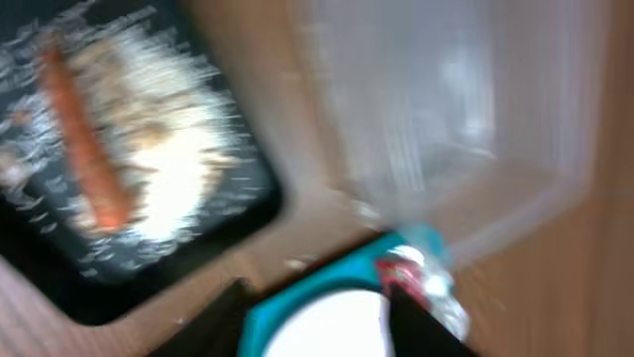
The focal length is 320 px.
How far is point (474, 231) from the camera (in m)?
0.424
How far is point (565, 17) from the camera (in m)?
0.380
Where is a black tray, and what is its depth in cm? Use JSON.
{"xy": [97, 276], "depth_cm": 26.3}
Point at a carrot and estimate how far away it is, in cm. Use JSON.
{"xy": [89, 162], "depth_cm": 21.5}
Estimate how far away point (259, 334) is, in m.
0.339
